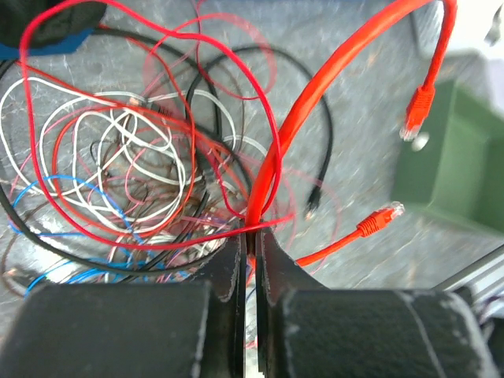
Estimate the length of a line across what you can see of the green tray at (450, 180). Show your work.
Real size ~ 18.7 cm
Edges: (446, 220), (471, 96)
Size in pixels = sqrt((471 - 446)**2 + (220 - 96)**2) = 126 px
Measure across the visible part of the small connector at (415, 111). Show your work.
Real size ~ 1.4 cm
Edges: (407, 109), (427, 116)
Size in pixels = sqrt((427 - 407)**2 + (116 - 109)**2) = 21 px
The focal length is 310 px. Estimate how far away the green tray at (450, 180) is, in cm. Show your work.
Depth = focal length * real size / size in pixels = 310 * 18.7 / 126 = 46.0 cm
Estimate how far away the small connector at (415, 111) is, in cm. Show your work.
Depth = focal length * real size / size in pixels = 310 * 1.4 / 21 = 20.7 cm
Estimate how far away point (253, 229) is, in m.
0.12
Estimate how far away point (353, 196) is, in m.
0.43
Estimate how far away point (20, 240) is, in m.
0.28
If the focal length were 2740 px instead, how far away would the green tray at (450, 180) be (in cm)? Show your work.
Depth = focal length * real size / size in pixels = 2740 * 18.7 / 126 = 406.7 cm
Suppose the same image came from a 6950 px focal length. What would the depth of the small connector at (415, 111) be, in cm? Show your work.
Depth = focal length * real size / size in pixels = 6950 * 1.4 / 21 = 463.3 cm
